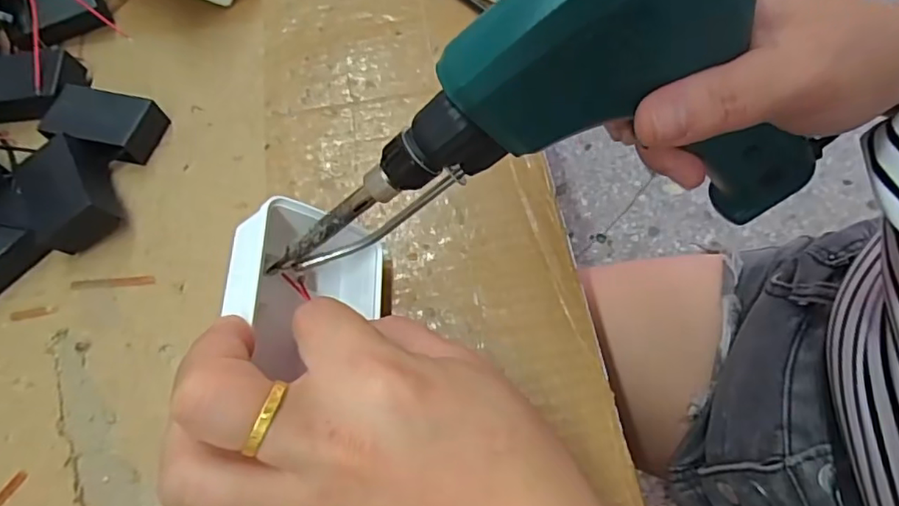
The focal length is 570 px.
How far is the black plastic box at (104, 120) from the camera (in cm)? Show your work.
Endpoints: (53, 102), (161, 140)
True size: about 5.6 cm
Size in the image = sqrt((161 - 53)^2 + (140 - 102)^2) = 114 px
Depth = focal length * true size / size in the image = 570 * 5.6 / 114 = 28.0 cm
